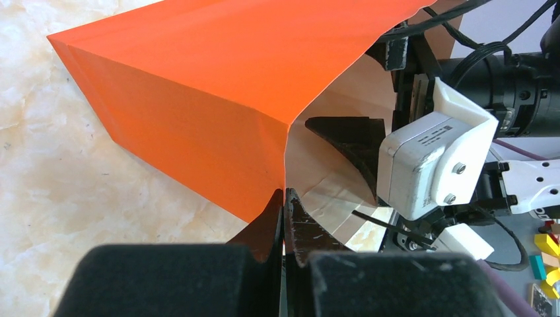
Query: In three-dimensional space, how far apart are the spot at (234, 179) and the spot at (30, 98) (cm)? Answer in JSON.
Result: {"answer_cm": 26.2}
Query: Need to know the nearer one: the spot at (254, 149) or the spot at (30, 98). Answer in JSON.
Result: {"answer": "spot at (254, 149)"}
Query: For this image, determine the depth of the spot at (203, 218). [cm] Answer in JSON.
Result: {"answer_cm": 33.3}
Query: How far does the camera sit from the spot at (545, 237) (cm)? Answer in JSON.
Result: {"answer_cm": 67.5}
Query: Distance of the spot at (268, 185) from camera < 30 centimetres? Answer in JSON.
Result: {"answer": true}
